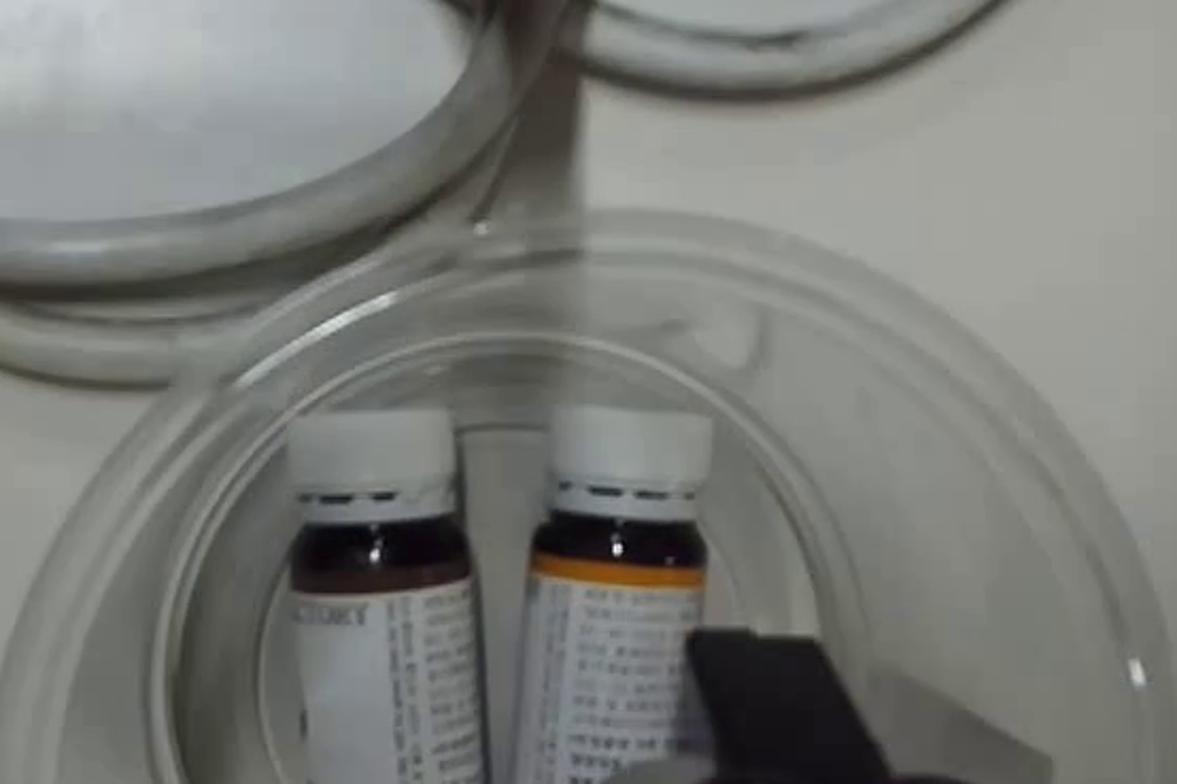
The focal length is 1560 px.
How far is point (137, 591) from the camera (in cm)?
21.6
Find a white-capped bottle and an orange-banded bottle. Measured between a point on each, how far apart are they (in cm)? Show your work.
White-capped bottle: at (381, 683), depth ≈ 19.7 cm
Orange-banded bottle: at (615, 663), depth ≈ 20.1 cm
Offset in the image plane ≈ 3.0 cm
Depth offset = 20.1 - 19.7 = 0.4 cm
Distance = √(offset in the image plane² + depth offset²) = √(3.0² + 0.4²) = 3.0 cm
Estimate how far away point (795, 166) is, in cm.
21.8
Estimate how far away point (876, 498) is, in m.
0.225
